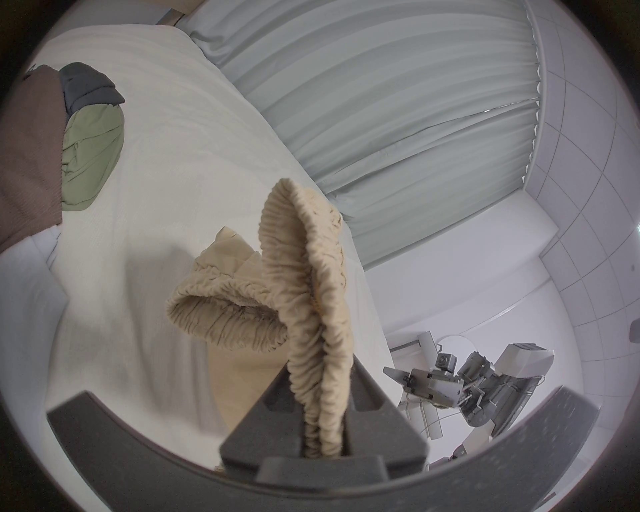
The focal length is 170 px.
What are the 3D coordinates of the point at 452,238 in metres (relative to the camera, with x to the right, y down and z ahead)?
(1.666, -0.230, 1.832)

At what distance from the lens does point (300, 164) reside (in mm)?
1133

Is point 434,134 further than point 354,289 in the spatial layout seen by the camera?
Yes

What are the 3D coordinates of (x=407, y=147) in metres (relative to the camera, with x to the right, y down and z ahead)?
(0.626, -0.779, 1.026)

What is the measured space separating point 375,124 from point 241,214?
1.111 m

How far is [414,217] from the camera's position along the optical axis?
1634mm

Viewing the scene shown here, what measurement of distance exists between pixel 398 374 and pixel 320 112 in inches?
48.24

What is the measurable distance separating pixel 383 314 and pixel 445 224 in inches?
52.66

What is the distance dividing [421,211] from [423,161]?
562 millimetres

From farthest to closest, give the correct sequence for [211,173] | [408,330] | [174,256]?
[408,330] → [211,173] → [174,256]

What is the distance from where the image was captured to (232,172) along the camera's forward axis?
35.5 cm

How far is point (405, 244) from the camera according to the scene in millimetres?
1963

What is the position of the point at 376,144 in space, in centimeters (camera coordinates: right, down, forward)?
(39.9, -78.8, 106.0)

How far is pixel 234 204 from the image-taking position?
320 millimetres

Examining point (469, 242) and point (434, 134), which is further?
point (469, 242)

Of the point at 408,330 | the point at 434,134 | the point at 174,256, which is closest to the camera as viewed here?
the point at 174,256

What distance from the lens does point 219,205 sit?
28.1 centimetres

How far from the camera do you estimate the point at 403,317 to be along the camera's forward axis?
1.948 m

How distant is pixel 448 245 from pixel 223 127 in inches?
93.75

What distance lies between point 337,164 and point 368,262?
1.330 m

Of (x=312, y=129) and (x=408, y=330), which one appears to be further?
(x=408, y=330)

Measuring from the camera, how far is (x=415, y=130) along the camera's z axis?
0.957 meters

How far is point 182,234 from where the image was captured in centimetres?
19.7
